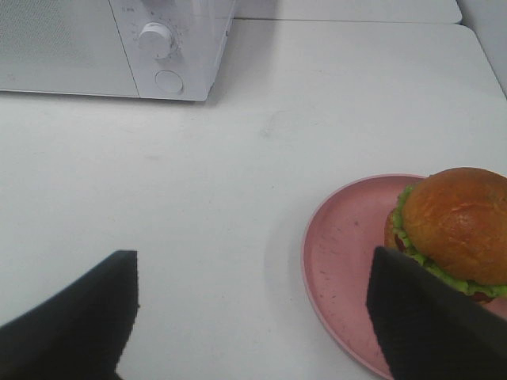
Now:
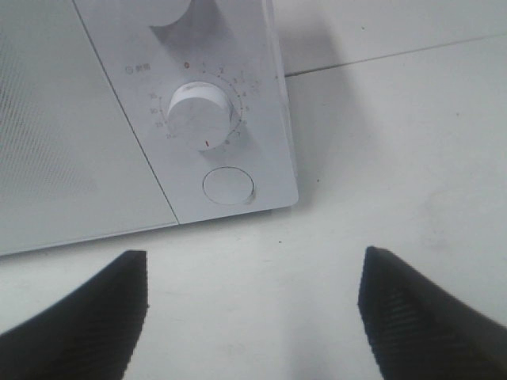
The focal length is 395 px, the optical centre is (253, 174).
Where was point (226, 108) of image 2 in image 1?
[169, 40]
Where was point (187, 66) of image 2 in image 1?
[152, 14]
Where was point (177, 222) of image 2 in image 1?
[139, 96]
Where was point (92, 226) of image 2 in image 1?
[90, 88]
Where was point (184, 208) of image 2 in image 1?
[144, 89]
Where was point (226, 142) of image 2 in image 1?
[169, 57]
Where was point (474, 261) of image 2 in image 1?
[278, 144]
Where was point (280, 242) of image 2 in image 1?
[192, 119]
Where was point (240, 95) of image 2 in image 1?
[178, 34]
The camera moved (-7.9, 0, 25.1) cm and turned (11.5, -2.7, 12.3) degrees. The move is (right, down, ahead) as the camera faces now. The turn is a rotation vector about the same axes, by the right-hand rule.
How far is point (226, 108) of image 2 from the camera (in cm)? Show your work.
In image 1: (169, 40)
Lens distortion: small
With the camera's turn undone = (169, 40) rotated by (-11.5, 2.7, -12.3) degrees = (174, 142)
Shift in x = 174 - 226 = -52 px
Pixels from centre = 174 - 253 = -79 px
Depth = (focal length * move right - pixels from centre * move ahead) / shift = (395 * (-7.9) - (-79) * 25.1) / (-52) = (-3120.5 - (-1982.9)) / (-52) = -1137.6 / (-52) = 21.9 cm
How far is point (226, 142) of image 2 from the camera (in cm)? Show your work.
In image 1: (169, 57)
Lens distortion: small
With the camera's turn undone = (169, 57) rotated by (-11.5, 2.7, -12.3) degrees = (177, 157)
Shift in x = 177 - 226 = -49 px
Pixels from centre = 177 - 253 = -76 px
Depth = (focal length * move right - pixels from centre * move ahead) / shift = (395 * (-7.9) - (-76) * 25.1) / (-49) = (-3120.5 - (-1907.6)) / (-49) = -1212.9 / (-49) = 24.8 cm
